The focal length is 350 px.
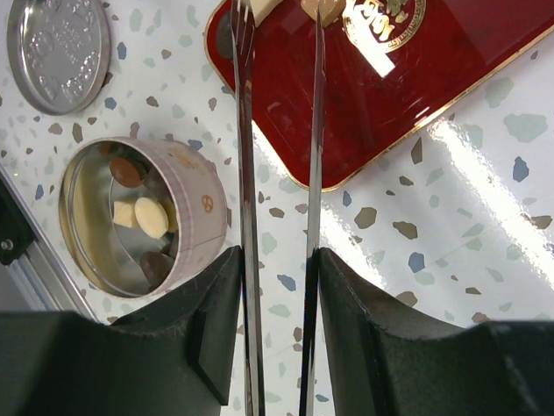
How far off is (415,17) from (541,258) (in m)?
0.181

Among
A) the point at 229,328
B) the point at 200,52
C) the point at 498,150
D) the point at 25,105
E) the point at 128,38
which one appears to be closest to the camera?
the point at 229,328

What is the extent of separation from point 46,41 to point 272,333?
1.249ft

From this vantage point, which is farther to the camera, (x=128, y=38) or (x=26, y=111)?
(x=26, y=111)

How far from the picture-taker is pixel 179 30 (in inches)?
12.04

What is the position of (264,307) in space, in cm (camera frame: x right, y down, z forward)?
(-1.1, 9.0, 31.1)

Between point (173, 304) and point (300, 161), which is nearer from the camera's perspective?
point (173, 304)

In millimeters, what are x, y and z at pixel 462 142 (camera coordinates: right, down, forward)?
(126, -44, 232)

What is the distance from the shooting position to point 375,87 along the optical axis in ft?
0.809

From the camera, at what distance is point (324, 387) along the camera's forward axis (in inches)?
11.72

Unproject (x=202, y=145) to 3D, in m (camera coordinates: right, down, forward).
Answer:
(-0.067, -0.056, 0.313)

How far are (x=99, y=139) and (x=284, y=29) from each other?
0.168m

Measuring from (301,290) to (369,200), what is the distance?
0.097 meters

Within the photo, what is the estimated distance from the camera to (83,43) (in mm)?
349

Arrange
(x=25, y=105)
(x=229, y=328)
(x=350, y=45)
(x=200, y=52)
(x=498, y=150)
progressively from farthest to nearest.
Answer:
(x=25, y=105) > (x=200, y=52) > (x=350, y=45) > (x=498, y=150) > (x=229, y=328)

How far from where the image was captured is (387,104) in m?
0.245

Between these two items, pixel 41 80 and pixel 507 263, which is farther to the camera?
pixel 41 80

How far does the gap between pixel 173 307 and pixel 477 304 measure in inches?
9.30

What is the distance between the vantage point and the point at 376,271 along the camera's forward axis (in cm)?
26.7

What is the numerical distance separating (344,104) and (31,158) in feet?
1.220

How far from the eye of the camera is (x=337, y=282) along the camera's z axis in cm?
10.3

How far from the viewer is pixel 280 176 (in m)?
0.287

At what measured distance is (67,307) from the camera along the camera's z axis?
41.7 centimetres
